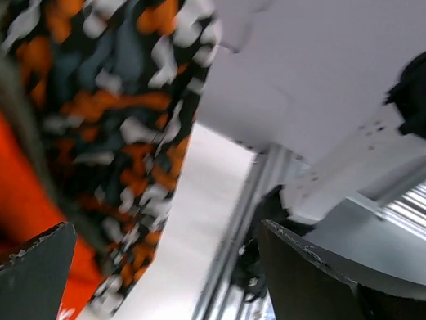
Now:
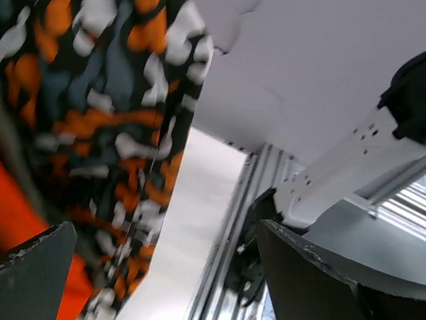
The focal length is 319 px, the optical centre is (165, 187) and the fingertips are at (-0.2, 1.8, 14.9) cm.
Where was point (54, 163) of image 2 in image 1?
[60, 148]
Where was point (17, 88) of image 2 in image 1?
[28, 69]
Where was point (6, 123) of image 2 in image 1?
[24, 107]
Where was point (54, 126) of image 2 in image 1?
[62, 107]
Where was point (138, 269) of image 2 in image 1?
[144, 256]
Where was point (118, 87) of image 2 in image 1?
[127, 69]
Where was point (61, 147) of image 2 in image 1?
[68, 130]
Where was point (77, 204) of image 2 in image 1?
[84, 191]
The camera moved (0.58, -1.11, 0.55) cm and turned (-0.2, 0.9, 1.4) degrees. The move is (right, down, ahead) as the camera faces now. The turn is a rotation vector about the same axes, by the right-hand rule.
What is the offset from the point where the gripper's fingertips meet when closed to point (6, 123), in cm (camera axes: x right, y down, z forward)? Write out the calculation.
In image 1: (24, 107)
Lens distortion: small, but the point shifts too little to triangulate reliably
Depth by eye ≈ 26.5 cm
Right of the camera = (x - centre x) · depth / focal length = (6 - 165) · 26.5 / 319 = -13.2 cm
Down from the camera = (y - centre y) · depth / focal length = (123 - 187) · 26.5 / 319 = -5.3 cm
Offset = (right, down, depth) - fingertips = (-13.2, -5.3, 26.5) - (-0.2, 1.8, 14.9) = (-13.0, -7.1, 11.6) cm
Between the fingers? no
